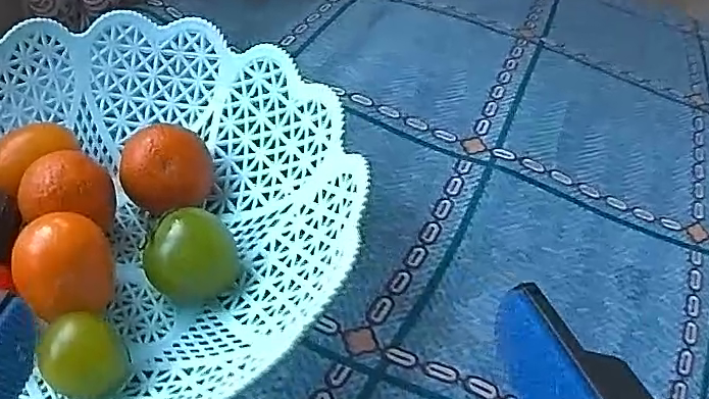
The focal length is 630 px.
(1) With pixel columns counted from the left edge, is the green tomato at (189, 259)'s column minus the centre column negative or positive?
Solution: negative
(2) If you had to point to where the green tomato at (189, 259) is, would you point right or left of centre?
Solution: left
